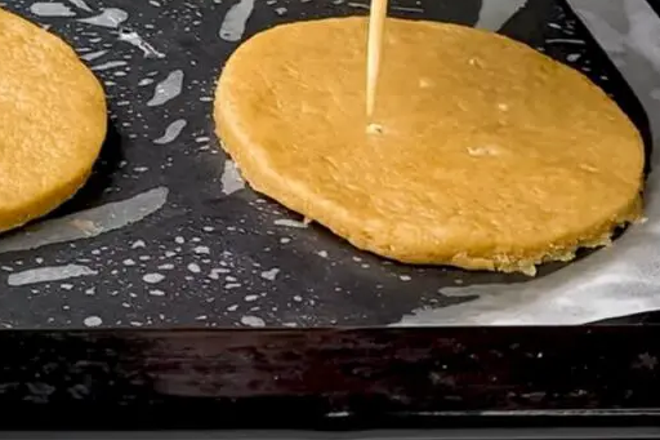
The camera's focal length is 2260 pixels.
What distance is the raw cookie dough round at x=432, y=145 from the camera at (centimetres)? That's 32.1 centimetres.
